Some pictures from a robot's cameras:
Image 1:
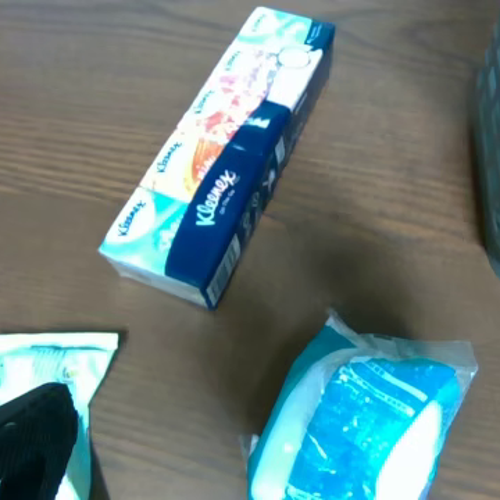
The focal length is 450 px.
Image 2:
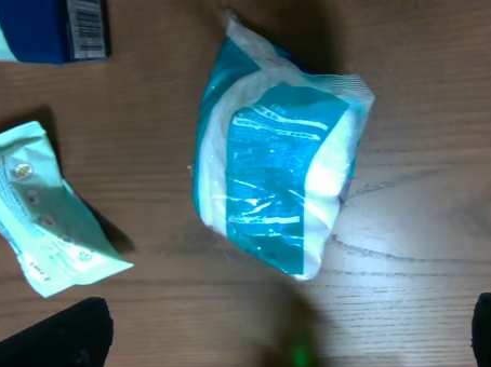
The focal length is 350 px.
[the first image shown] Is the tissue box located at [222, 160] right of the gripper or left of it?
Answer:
Left
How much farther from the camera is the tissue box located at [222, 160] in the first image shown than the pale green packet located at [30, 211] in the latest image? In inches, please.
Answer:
3.1 inches
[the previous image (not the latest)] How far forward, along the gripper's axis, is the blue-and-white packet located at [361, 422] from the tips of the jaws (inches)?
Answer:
4.1 inches
